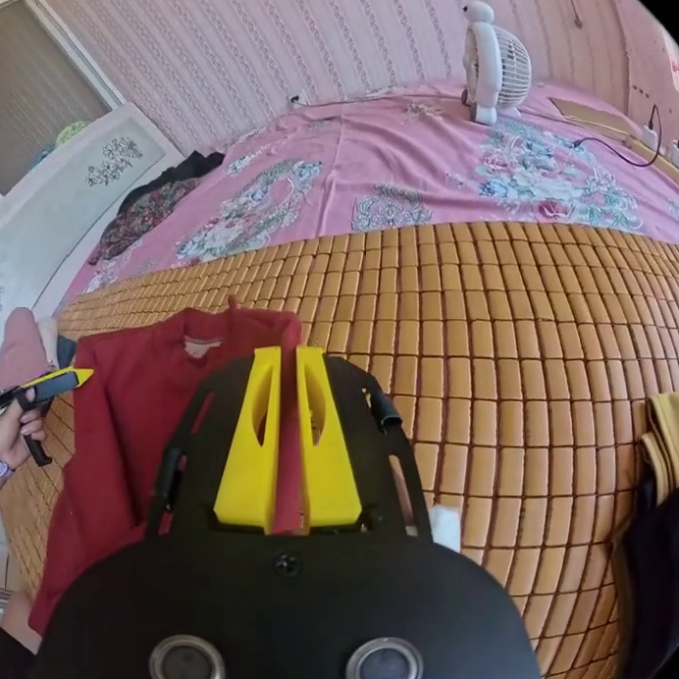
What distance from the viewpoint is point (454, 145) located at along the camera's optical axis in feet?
1.482

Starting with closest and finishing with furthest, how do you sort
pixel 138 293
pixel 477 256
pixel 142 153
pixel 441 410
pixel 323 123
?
pixel 441 410, pixel 477 256, pixel 138 293, pixel 323 123, pixel 142 153

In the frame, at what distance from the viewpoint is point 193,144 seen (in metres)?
1.172

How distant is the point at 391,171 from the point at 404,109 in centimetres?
41.1

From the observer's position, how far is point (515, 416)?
20.0 cm

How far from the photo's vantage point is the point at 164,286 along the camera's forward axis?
1.544 feet

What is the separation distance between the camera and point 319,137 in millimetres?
666

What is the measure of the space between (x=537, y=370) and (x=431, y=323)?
0.109 m

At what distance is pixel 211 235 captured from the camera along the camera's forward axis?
525 millimetres

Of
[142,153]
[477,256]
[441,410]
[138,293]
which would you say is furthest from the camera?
[142,153]

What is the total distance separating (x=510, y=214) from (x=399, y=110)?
0.584 m

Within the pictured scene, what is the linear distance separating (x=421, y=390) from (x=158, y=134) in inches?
69.46

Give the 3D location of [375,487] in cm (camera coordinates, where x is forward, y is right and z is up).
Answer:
(6.5, 1.0, -3.7)

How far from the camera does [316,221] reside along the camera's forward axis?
16.59 inches

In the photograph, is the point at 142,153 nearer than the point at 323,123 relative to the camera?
No

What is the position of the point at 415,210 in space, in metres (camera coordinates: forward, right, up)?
(0.370, 0.113, 0.182)

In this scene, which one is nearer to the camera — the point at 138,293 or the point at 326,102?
the point at 138,293

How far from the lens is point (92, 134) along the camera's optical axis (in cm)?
74.8

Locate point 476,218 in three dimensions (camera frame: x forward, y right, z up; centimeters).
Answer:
(32.9, 18.5, 15.7)

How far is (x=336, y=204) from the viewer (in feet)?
1.417

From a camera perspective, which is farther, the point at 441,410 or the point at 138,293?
the point at 138,293

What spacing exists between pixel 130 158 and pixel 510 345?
1.655 meters

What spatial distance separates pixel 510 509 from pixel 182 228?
0.810 meters
